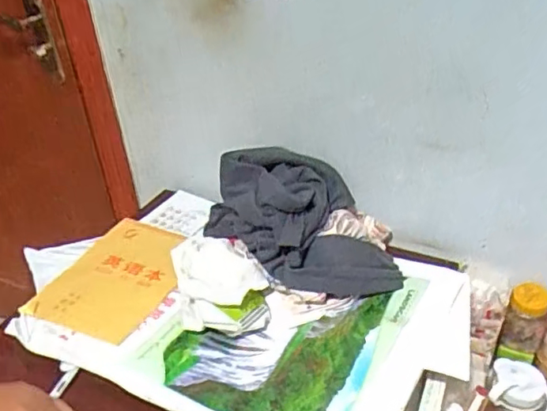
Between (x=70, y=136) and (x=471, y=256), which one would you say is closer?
(x=471, y=256)

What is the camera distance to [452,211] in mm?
913

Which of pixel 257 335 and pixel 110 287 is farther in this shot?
pixel 110 287

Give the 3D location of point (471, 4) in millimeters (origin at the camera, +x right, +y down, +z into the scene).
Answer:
(250, -253, 718)

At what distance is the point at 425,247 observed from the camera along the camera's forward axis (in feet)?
3.170

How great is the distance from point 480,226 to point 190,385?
50.9cm

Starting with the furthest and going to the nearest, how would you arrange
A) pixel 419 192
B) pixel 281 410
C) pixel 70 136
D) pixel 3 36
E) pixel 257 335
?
pixel 70 136
pixel 3 36
pixel 419 192
pixel 257 335
pixel 281 410

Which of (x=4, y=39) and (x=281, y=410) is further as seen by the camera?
(x=4, y=39)

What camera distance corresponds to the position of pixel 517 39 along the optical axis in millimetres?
744

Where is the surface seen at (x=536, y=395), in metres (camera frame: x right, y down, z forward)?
(0.363, 0.262, 0.763)

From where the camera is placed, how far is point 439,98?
82.9 cm

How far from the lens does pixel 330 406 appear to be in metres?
0.718

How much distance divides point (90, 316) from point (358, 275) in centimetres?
41.9

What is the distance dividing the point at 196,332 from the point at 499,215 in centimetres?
50.1

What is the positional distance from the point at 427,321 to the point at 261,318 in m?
0.244

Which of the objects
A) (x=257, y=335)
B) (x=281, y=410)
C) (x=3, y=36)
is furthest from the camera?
(x=3, y=36)

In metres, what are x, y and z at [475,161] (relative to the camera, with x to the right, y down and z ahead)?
(0.306, -0.067, 0.854)

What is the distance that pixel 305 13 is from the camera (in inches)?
34.10

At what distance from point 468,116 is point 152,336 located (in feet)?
1.843

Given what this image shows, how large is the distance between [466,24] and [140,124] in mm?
865

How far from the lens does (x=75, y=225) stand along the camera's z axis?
5.625ft

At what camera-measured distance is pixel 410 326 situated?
819 mm

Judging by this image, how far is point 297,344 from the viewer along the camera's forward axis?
2.655ft
